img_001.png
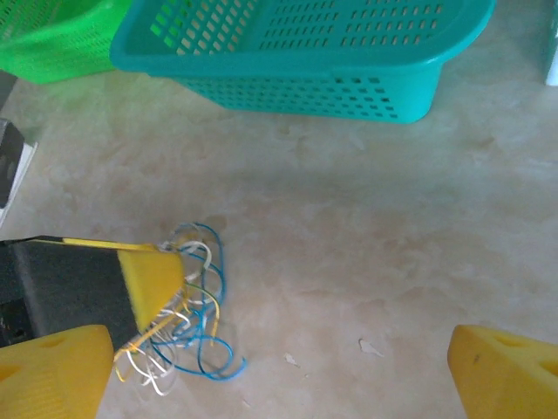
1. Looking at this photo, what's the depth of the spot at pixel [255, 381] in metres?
0.234 m.
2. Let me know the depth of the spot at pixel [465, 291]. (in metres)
0.201 m.
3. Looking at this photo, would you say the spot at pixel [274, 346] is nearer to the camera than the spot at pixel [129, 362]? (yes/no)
Yes.
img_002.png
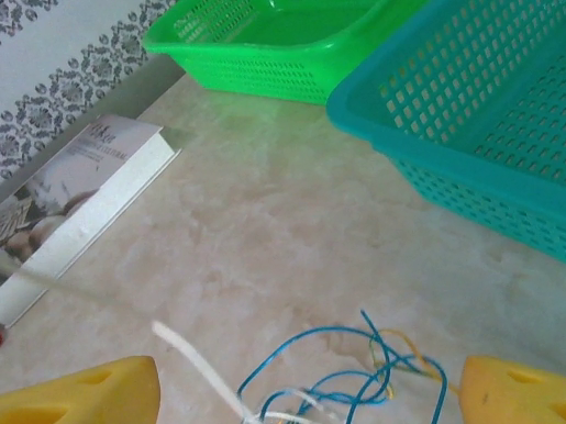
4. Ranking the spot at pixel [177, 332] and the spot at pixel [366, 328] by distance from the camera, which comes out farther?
The spot at pixel [177, 332].
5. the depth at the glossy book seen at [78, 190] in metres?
0.504 m.
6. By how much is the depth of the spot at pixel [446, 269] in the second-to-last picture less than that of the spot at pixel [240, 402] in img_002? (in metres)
0.083 m.
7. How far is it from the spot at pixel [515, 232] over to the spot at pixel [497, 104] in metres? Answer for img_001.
0.091 m.
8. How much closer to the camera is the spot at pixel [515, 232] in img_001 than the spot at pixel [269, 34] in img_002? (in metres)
0.448 m.
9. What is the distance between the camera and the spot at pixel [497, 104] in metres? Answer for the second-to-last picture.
0.231 m.
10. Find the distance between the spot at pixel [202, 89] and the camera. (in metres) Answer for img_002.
0.638 m.
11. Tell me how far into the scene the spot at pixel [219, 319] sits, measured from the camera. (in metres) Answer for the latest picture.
0.347 m.
